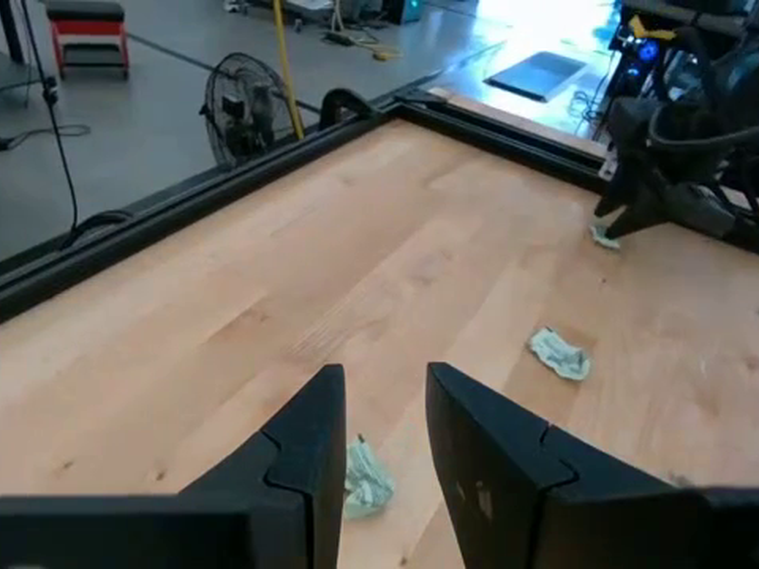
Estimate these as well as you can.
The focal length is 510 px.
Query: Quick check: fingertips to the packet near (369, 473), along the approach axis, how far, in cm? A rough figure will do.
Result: 15 cm
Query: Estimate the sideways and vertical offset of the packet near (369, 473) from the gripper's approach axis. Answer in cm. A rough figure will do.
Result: right 1 cm; down 15 cm
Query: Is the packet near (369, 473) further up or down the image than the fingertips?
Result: down
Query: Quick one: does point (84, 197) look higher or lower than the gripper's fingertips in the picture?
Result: higher
